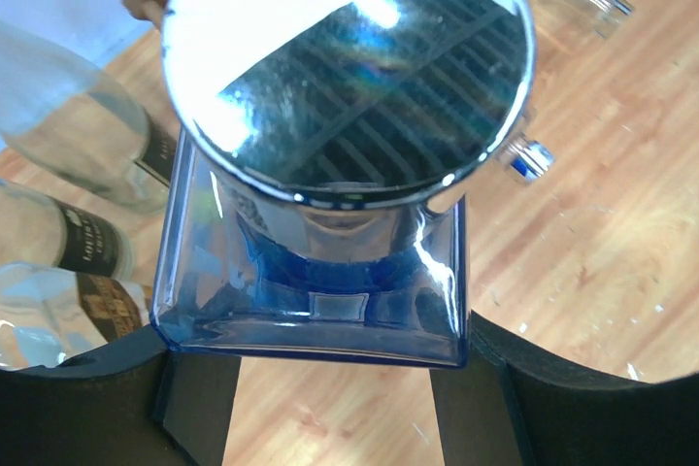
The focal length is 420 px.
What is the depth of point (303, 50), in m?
0.064
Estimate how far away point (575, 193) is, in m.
0.403
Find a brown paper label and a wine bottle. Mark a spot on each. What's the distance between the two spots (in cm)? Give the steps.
Brown paper label: at (109, 306), depth ≈ 26.4 cm
Wine bottle: at (66, 116), depth ≈ 25.9 cm
Gap in the image plane ≈ 12.1 cm
Depth gap = 26.4 - 25.9 = 0.5 cm
Distance = √(gap in the image plane² + depth gap²) = √(12.1² + 0.5²) = 12.1 cm
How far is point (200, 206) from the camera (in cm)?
9.3
